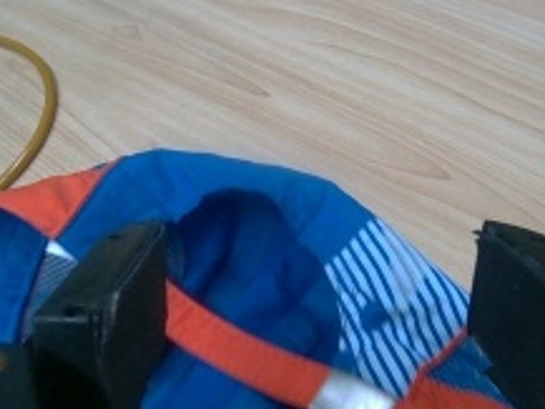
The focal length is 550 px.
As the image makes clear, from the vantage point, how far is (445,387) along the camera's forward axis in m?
0.146

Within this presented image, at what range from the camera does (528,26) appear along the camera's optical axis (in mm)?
300

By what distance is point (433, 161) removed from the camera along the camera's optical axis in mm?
245

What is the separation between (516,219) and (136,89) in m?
0.194

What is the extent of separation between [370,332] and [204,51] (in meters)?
0.201

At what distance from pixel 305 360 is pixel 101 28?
0.250 meters

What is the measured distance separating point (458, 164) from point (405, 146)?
25 millimetres

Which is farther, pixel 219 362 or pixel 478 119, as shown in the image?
pixel 478 119

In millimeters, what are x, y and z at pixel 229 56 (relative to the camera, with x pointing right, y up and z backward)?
(-23, 80, -301)

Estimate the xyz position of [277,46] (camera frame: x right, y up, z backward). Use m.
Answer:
(0.003, 0.086, -0.304)

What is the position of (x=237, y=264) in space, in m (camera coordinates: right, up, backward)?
(-0.012, -0.021, -0.191)

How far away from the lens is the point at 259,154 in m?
0.255

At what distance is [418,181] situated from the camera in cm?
23.8

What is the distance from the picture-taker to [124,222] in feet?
0.580

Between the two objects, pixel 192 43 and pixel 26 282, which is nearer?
pixel 26 282

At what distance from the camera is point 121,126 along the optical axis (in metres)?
0.272

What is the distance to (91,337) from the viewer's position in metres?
0.067

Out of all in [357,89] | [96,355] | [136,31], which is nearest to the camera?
[96,355]

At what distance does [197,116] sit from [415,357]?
0.168 metres

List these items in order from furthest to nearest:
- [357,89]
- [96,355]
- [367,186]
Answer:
[357,89] → [367,186] → [96,355]

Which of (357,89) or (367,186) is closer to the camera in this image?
(367,186)

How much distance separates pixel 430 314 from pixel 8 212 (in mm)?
134

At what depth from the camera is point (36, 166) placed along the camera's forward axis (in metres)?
0.258
